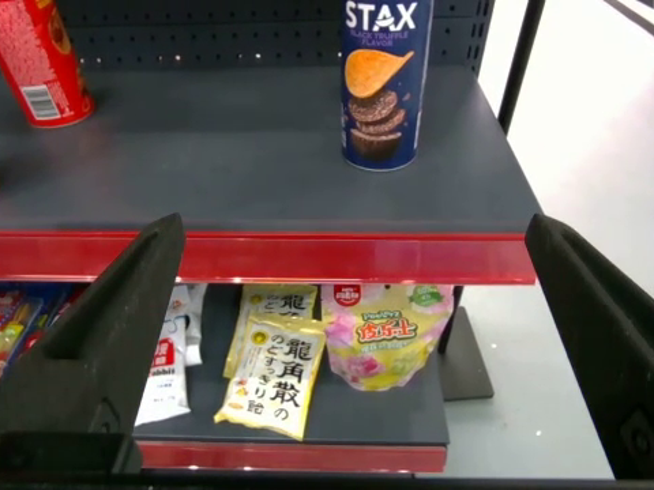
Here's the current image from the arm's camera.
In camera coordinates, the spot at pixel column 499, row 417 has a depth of 124cm.
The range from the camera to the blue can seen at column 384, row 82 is 33cm.
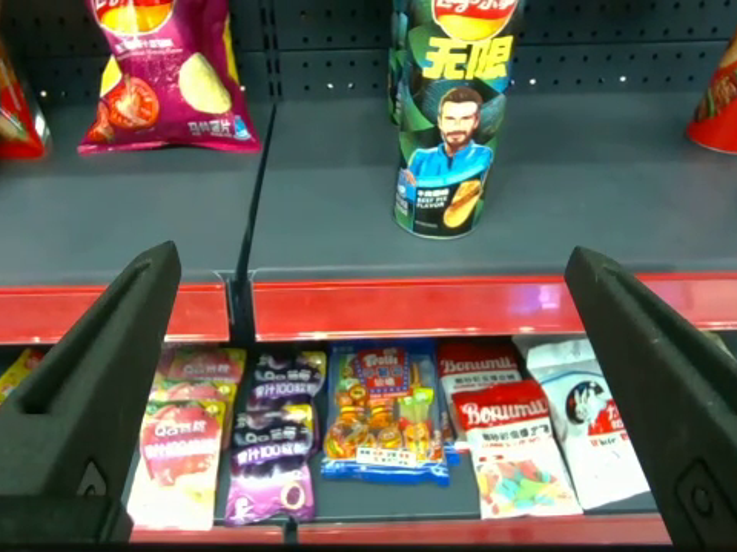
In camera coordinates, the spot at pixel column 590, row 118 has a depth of 52cm.
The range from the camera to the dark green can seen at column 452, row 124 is 31cm.
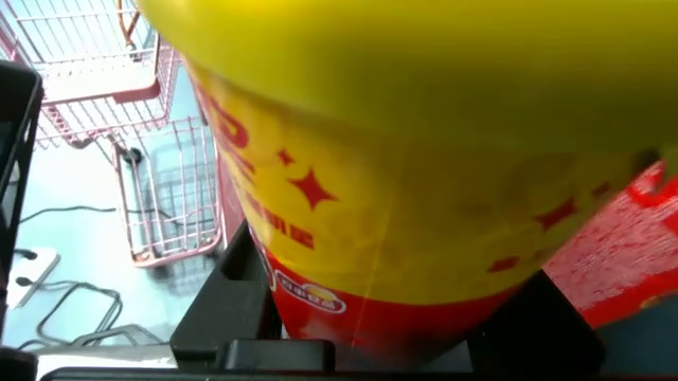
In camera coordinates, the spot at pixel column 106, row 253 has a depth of 116cm.
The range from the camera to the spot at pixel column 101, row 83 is 64cm.
